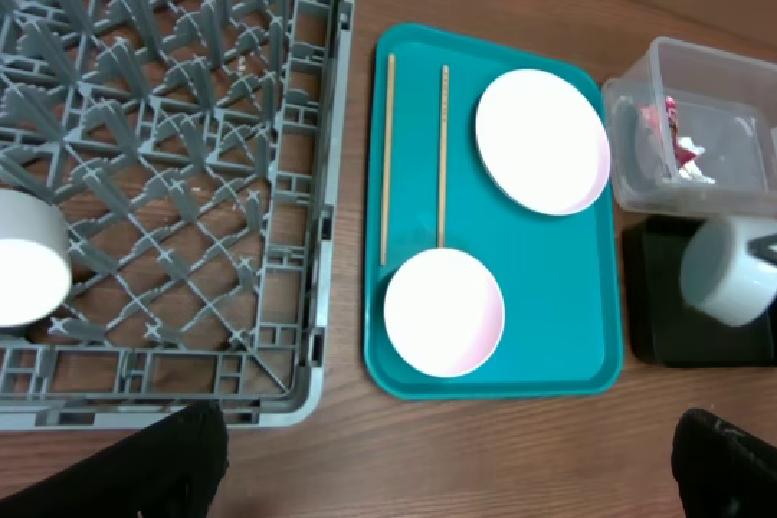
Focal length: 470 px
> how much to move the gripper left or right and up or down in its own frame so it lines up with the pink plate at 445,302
left 0.006 meters / down 0.170 meters
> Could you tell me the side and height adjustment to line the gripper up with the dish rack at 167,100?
left 0.254 meters / up 0.019 meters
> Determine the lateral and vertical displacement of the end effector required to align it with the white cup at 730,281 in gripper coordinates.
right 0.264 meters / down 0.139 meters
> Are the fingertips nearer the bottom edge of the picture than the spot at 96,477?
no
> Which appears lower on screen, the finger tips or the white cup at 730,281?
the finger tips
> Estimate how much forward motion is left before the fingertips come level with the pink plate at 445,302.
0.329 meters
